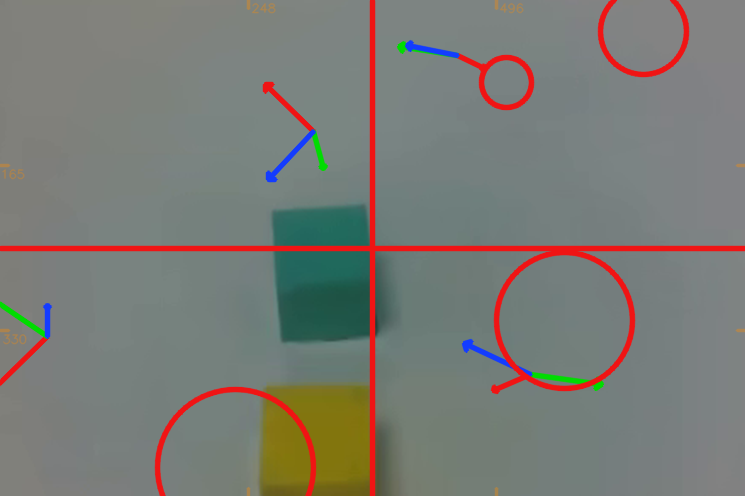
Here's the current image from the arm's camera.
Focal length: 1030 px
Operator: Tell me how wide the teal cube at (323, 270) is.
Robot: 4.0 cm
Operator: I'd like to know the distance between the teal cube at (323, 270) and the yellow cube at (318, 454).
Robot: 8.4 cm
